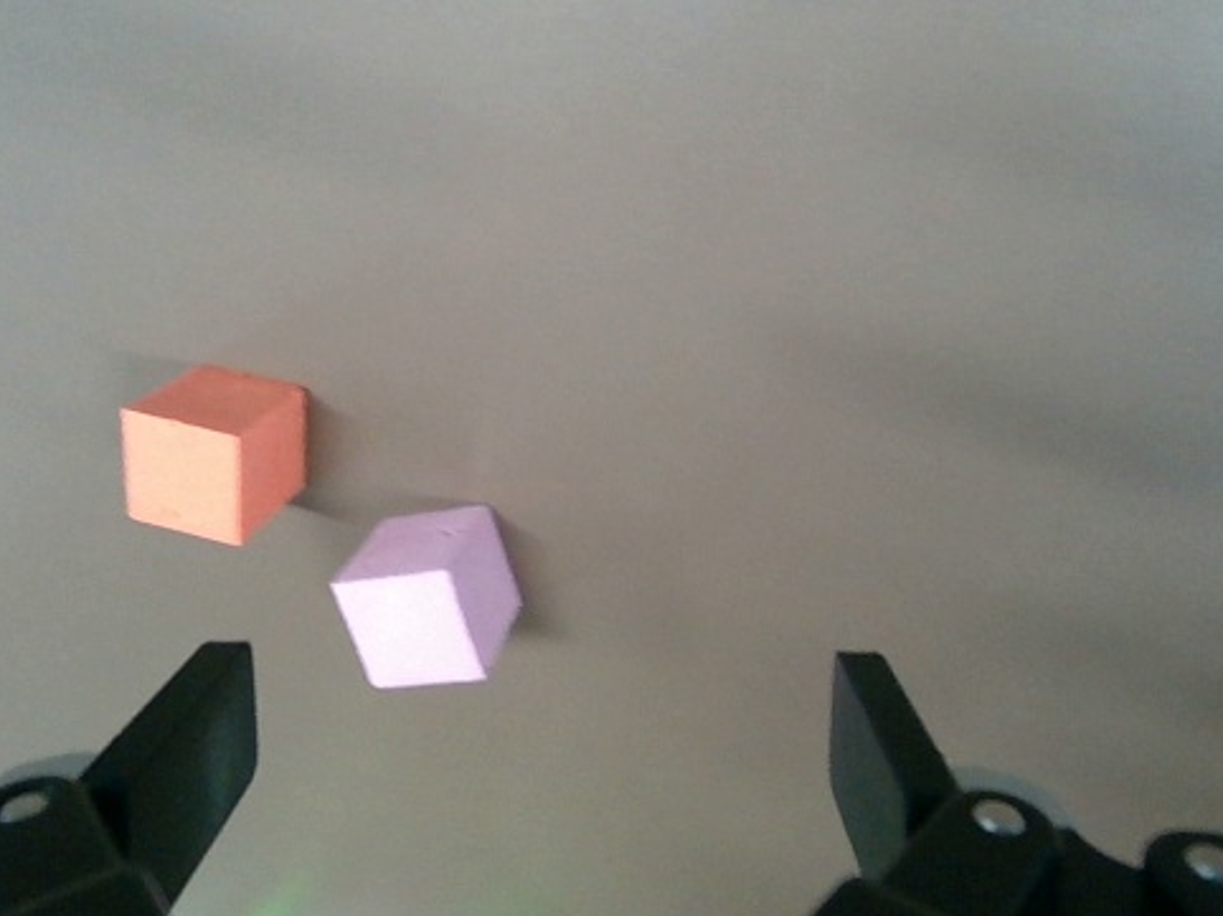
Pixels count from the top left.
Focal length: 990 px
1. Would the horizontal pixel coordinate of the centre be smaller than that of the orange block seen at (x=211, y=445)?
no
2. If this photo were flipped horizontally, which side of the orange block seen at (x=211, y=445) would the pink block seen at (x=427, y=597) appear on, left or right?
left
